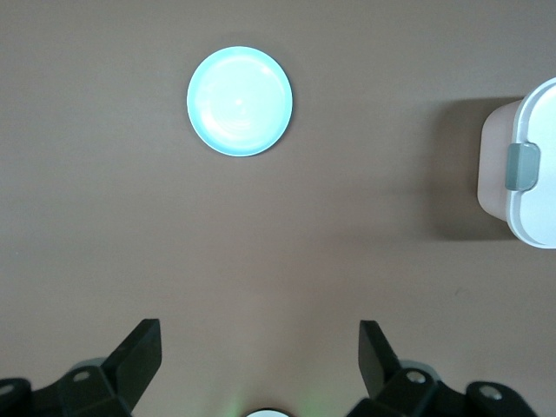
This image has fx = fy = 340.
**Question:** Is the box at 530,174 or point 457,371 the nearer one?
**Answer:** The box at 530,174 is closer to the camera.

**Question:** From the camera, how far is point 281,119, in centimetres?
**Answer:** About 59.6 cm from the camera.

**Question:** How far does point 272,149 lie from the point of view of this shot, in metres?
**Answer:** Somewhere near 0.618 m.

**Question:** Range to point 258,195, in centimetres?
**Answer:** It's about 63.5 cm away.

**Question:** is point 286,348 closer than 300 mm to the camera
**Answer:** No

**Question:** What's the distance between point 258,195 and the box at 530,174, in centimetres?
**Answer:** They're about 42.3 cm apart.

